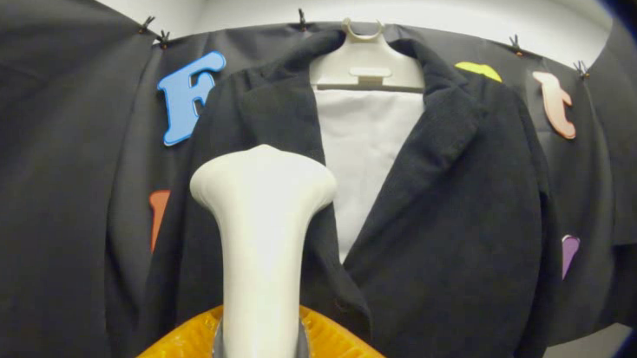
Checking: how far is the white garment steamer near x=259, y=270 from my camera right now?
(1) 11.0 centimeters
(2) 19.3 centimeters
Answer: 1
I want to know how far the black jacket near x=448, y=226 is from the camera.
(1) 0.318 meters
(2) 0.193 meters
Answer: 2
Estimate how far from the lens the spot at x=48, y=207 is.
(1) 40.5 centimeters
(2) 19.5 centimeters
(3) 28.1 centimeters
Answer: 1
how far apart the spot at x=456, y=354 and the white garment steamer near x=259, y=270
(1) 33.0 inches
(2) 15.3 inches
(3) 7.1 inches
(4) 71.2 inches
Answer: 3
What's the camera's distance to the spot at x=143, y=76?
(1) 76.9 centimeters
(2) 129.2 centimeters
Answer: 1
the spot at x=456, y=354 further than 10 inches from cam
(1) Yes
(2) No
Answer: 2
